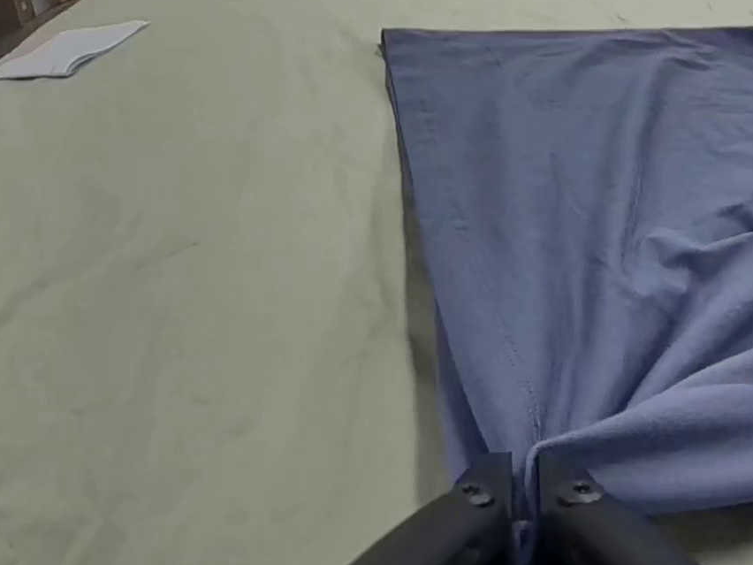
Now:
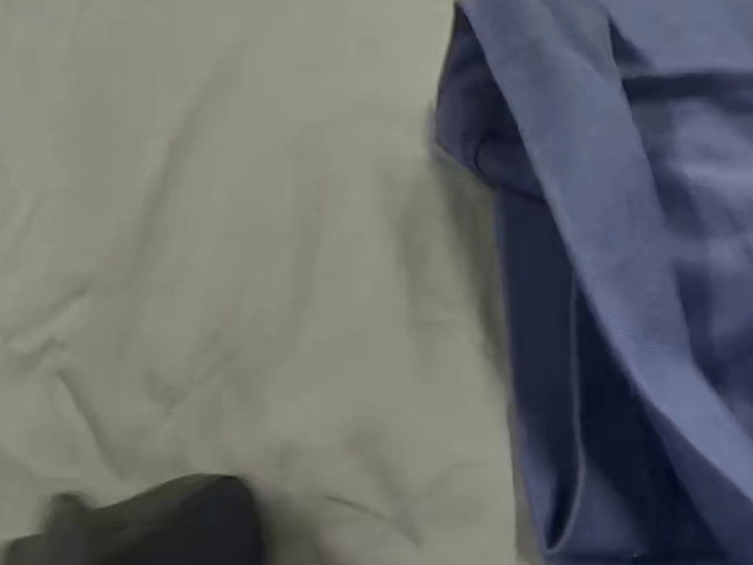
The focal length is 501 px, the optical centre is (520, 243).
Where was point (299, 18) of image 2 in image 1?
[292, 116]
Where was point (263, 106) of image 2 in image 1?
[285, 160]
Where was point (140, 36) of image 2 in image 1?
[183, 122]
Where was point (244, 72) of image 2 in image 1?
[268, 144]
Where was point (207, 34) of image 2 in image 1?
[234, 123]
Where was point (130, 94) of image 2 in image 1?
[193, 154]
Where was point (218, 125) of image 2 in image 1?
[261, 169]
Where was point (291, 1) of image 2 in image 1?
[284, 106]
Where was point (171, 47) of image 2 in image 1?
[211, 129]
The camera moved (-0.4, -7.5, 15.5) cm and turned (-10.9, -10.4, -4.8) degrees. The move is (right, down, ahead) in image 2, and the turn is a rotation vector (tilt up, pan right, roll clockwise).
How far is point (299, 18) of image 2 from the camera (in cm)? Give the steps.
Match in image 1: (292, 116)
Lens distortion: too large to triangulate
Depth ≈ 17.9 cm
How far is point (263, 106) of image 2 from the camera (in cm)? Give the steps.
Match in image 1: (285, 160)
Lens distortion: too large to triangulate
Depth ≈ 14.7 cm
